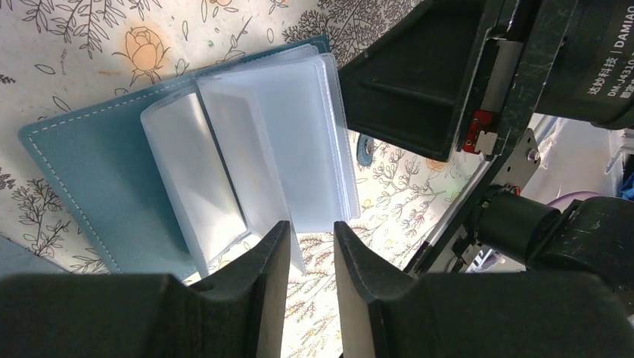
**Question:** What is the distance between the camera and the card holder near (94,180), in mm? Tell me briefly.
**Answer:** Depth: 153 millimeters.

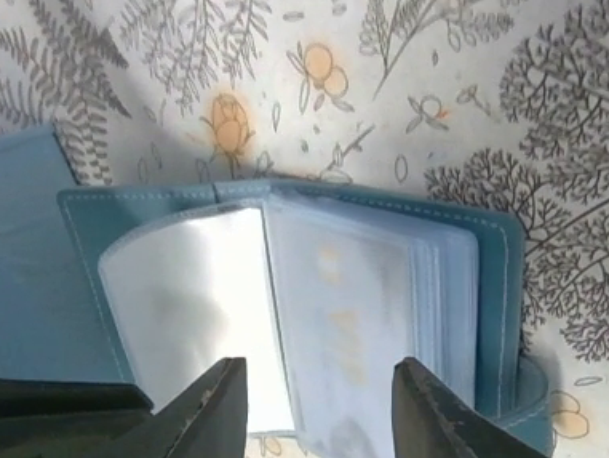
**Question:** What is the distance between the camera and the spot at (111,418), in mm? Tell me briefly.
**Answer:** Depth: 209 millimeters.

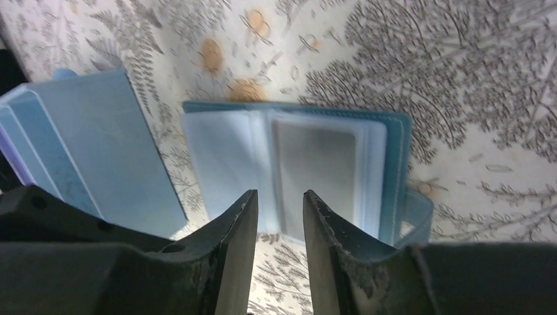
**Question:** What is the distance between the camera and the credit card near (314,167), in mm? Tell me briefly.
**Answer:** Depth: 169 millimeters.

